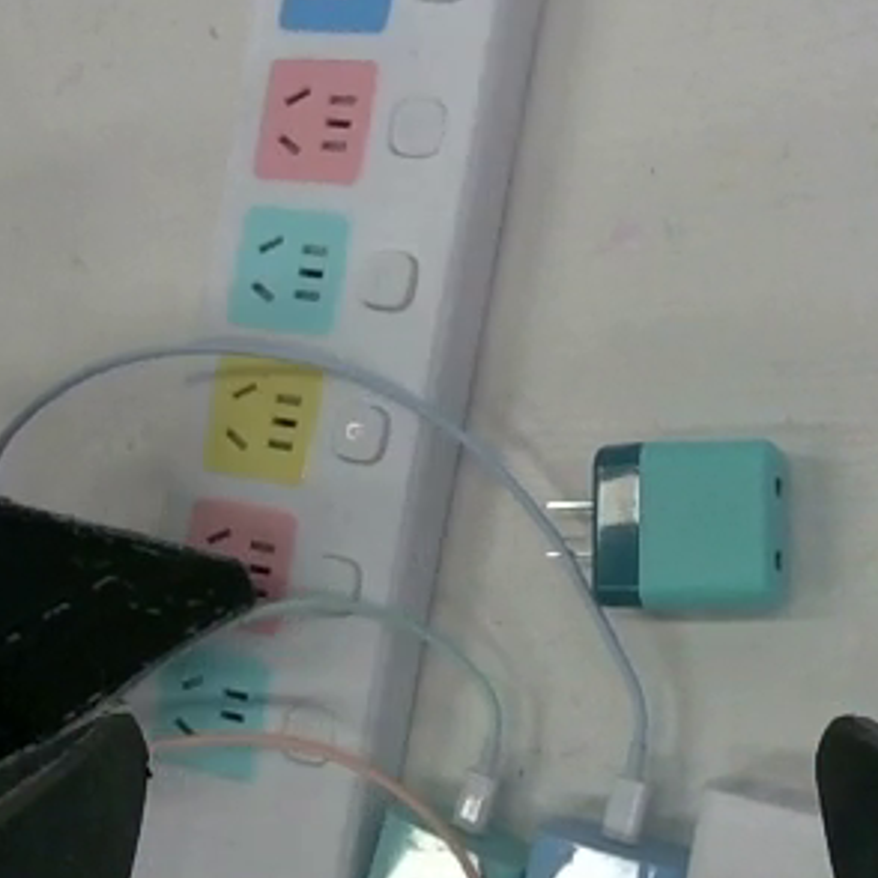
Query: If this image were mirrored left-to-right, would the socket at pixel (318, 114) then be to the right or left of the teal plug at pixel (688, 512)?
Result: right
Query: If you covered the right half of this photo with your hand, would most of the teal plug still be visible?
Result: no
